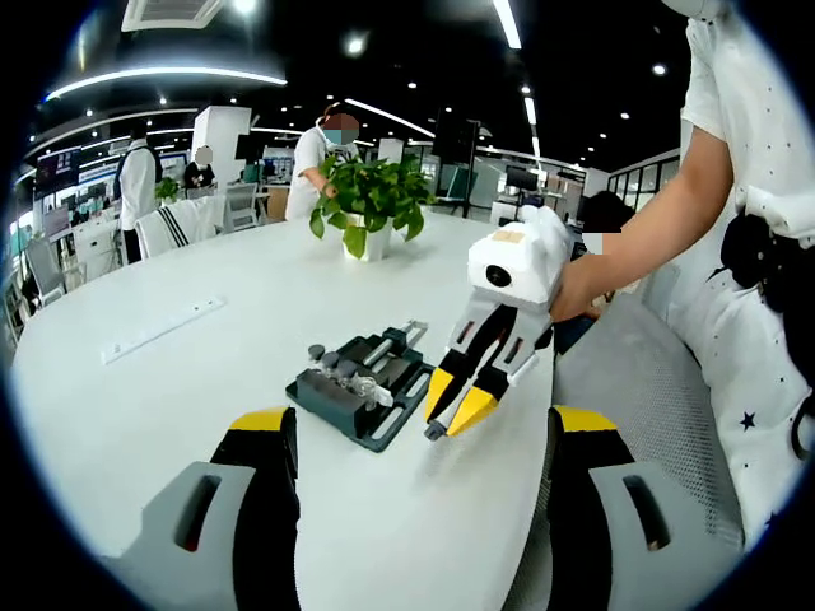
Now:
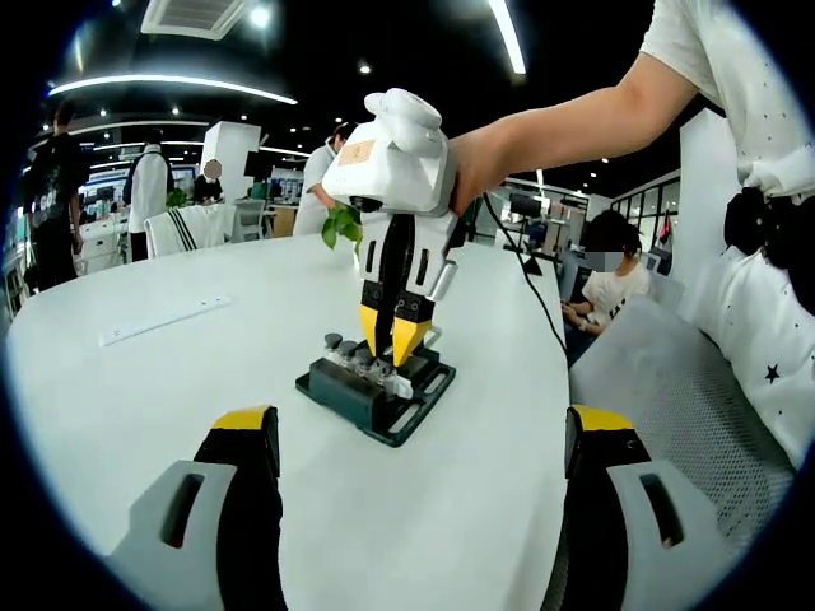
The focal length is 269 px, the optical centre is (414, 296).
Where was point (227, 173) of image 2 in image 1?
[218, 158]
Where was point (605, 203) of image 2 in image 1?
[603, 177]
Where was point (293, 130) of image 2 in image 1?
[284, 109]
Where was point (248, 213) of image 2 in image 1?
[241, 196]
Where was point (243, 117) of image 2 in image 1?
[233, 100]
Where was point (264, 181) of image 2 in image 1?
[256, 162]
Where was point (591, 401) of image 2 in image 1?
[574, 399]
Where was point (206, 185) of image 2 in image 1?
[198, 171]
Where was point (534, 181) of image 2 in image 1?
[530, 153]
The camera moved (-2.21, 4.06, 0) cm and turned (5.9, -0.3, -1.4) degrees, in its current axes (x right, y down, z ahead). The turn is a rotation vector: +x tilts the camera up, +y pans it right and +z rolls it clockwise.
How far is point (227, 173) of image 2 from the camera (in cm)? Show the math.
In image 1: (218, 158)
Lens distortion: too large to triangulate
Estimated depth ≈ 351.7 cm
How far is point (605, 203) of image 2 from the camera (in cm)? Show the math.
In image 1: (603, 177)
Lens distortion: too large to triangulate
Estimated depth ≈ 494.3 cm
